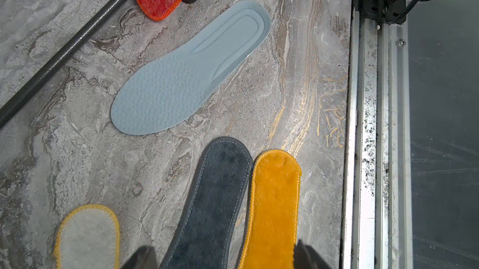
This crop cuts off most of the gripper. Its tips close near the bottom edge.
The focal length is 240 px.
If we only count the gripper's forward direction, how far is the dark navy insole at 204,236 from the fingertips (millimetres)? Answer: 122
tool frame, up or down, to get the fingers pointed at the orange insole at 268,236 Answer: down
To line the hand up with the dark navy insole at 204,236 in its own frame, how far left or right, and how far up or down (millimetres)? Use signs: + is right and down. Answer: [-25, 135]
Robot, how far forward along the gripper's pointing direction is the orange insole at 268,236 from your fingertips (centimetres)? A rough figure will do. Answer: 13
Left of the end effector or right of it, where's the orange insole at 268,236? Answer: right
